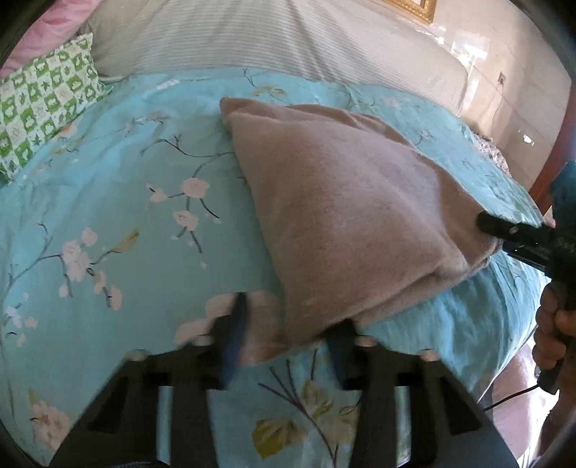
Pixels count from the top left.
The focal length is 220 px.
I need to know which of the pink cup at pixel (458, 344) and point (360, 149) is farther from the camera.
Not in view.
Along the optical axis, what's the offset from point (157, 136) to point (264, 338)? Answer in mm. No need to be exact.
Approximately -116 millimetres.
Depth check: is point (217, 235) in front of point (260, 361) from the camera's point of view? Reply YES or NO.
NO.
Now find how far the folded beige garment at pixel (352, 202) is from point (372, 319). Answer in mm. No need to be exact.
Approximately 66 millimetres.
